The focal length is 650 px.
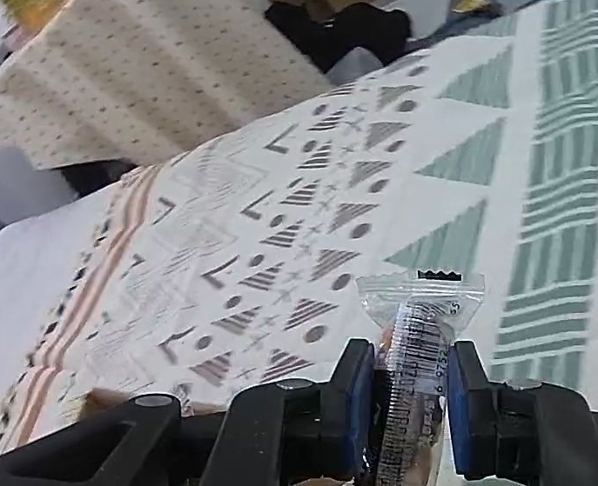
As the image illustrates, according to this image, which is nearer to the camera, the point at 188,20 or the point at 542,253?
the point at 542,253

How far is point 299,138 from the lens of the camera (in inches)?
25.37

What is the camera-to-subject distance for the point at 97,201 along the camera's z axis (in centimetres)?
95.7

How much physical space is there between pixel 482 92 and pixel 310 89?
580 mm

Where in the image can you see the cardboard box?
[116,398]

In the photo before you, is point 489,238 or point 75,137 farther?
point 75,137

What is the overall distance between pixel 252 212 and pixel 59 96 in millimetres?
479

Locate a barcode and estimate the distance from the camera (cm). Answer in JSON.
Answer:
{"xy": [416, 366], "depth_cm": 12.8}

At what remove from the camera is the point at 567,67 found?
42.0 centimetres

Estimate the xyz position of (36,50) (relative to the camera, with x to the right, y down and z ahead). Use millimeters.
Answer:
(-398, -273, 881)

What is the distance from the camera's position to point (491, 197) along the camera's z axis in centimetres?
39.7

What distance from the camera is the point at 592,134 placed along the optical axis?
36.4 centimetres

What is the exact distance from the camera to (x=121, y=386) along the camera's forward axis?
1.835ft

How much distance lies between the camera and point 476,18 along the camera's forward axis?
4.943ft

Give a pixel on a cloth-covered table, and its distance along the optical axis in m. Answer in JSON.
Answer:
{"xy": [133, 53], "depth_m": 0.935}

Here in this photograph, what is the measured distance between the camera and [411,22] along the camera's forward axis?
1.711 m

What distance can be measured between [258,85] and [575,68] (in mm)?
641

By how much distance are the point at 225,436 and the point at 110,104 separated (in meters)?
0.923

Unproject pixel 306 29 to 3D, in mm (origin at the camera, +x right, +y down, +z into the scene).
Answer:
(10, -531, 1569)

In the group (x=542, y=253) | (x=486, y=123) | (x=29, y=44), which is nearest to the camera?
(x=542, y=253)
